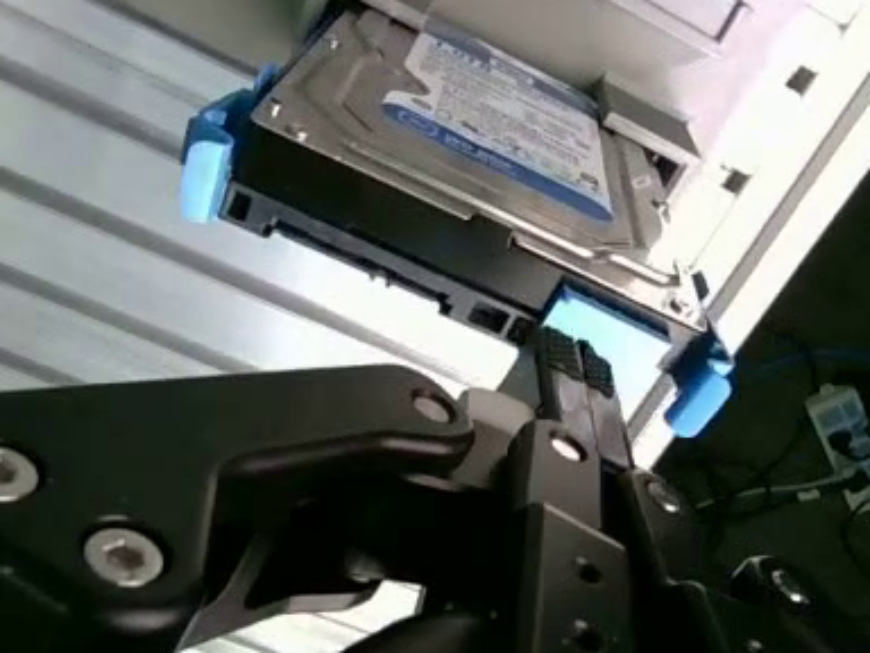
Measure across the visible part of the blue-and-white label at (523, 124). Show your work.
Real size ≈ 5.7 cm
Edges: (406, 66), (602, 164)
Size in pixels = sqrt((602 - 406)^2 + (164 - 66)^2) = 219 px
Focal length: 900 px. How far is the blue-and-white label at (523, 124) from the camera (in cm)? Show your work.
Distance = focal length * real size / size in pixels = 900 * 5.7 / 219 = 23.4 cm
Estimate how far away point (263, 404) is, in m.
0.098
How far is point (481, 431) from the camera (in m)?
0.127
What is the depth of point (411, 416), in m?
0.111
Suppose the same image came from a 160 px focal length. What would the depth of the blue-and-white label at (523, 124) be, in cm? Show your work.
Distance = focal length * real size / size in pixels = 160 * 5.7 / 219 = 4.2 cm
